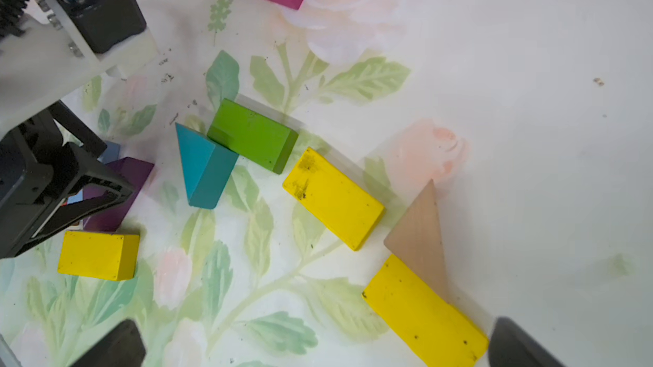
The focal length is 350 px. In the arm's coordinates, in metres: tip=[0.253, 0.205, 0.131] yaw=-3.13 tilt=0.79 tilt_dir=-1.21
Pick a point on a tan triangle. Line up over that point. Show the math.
Tan triangle: pixel (419, 234)
Spot straight below the gripper: (380, 284)
Offset right in the image ≈ 0.023 m
Offset up in the image ≈ 0.024 m
Image right, in the arm's axes = (cos(yaw), sin(yaw)) = (cos(-3.13), sin(-3.13)) = (-1.000, -0.012)
Image up, in the arm's axes = (-sin(yaw), cos(yaw)) = (0.012, -1.000)
Move = offset right × image right + offset up × image up = 0.023 × (-1.000, -0.012) + 0.024 × (0.012, -1.000) = (-0.023, -0.024) m
Target = tip + move = (0.253, 0.205) + (-0.023, -0.024) = (0.230, 0.181) m
Length of the move = √((-0.023)² + (-0.024)²) = 0.033 m
Already lined up (within 0.02 m)? 0.033 ≥ 0.02, so no
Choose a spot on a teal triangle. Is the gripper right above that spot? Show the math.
Teal triangle: pixel (202, 164)
Spot straight below the gripper: (380, 284)
Offset right in the image ≈ -0.109 m
Offset up in the image ≈ 0.065 m
Image right, in the arm's axes = (cos(yaw), sin(yaw)) = (cos(-3.13), sin(-3.13)) = (-1.000, -0.012)
Image up, in the arm's axes = (-sin(yaw), cos(yaw)) = (0.012, -1.000)
Move = offset right × image right + offset up × image up = -0.109 × (-1.000, -0.012) + 0.065 × (0.012, -1.000) = (0.110, -0.064) m
Target = tip + move = (0.253, 0.205) + (0.110, -0.064) = (0.363, 0.141) m
Length of the move = √(0.110² + (-0.064)²) = 0.127 m
Lined up (within 0.02 m)? 0.127 ≥ 0.02, so no
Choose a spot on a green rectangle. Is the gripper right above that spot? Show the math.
Green rectangle: pixel (253, 134)
Spot straight below the gripper: (380, 284)
Offset right in the image ≈ -0.082 m
Offset up in the image ≈ 0.085 m
Image right, in the arm's axes = (cos(yaw), sin(yaw)) = (cos(-3.13), sin(-3.13)) = (-1.000, -0.012)
Image up, in the arm's axes = (-sin(yaw), cos(yaw)) = (0.012, -1.000)
Move = offset right × image right + offset up × image up = -0.082 × (-1.000, -0.012) + 0.085 × (0.012, -1.000) = (0.083, -0.084) m
Target = tip + move = (0.253, 0.205) + (0.083, -0.084) = (0.336, 0.121) m
Length of the move = √(0.083² + (-0.084)²) = 0.118 m
Lined up (within 0.02 m)? 0.118 ≥ 0.02, so no
